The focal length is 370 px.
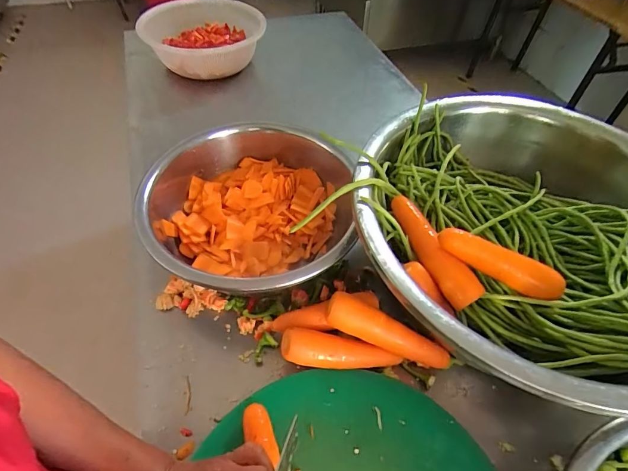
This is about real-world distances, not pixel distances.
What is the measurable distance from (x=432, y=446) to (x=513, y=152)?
1.767 feet

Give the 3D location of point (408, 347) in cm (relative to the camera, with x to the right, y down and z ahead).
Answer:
(13.3, 15.7, 52.0)

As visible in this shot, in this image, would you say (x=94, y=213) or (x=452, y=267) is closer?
(x=452, y=267)

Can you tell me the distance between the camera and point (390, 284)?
464mm

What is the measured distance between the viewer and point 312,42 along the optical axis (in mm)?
1090

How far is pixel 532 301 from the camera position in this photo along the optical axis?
50.5 cm

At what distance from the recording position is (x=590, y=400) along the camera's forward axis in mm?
375

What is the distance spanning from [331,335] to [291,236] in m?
0.21

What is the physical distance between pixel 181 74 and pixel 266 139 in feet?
1.31

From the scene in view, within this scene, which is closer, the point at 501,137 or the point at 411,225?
the point at 411,225

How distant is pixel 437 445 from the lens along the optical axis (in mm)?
486

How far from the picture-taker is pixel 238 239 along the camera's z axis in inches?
25.48

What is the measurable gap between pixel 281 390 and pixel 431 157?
49.9 centimetres

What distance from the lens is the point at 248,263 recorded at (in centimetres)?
64.1

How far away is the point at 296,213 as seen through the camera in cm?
68.8

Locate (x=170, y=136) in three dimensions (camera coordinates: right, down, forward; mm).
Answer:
(-347, -240, 880)

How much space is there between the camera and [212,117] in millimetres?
1019

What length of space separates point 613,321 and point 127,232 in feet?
8.41

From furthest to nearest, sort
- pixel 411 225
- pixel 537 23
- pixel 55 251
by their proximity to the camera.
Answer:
pixel 55 251 > pixel 537 23 > pixel 411 225

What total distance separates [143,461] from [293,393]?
19.2 cm

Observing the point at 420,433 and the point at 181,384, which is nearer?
the point at 420,433

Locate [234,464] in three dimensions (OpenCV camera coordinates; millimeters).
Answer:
(-88, 252, 410)

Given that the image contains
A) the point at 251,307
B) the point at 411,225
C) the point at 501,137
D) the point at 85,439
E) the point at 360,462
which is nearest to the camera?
the point at 85,439
